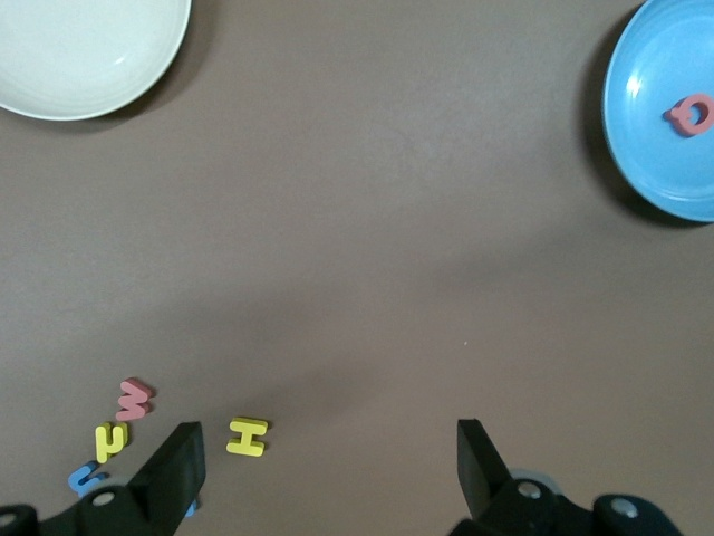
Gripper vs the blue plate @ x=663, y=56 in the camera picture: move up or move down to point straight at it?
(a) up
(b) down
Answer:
a
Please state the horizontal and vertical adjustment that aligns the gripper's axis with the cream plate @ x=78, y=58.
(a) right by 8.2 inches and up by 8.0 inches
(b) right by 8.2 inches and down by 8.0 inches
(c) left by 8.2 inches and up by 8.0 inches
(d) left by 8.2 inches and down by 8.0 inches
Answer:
c
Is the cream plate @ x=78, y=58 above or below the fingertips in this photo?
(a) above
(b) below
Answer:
a
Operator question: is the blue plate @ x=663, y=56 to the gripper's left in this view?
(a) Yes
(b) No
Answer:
b
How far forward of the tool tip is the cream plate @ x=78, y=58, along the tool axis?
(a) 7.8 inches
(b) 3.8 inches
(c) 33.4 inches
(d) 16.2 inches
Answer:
a
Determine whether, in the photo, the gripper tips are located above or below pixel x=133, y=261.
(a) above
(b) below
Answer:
b
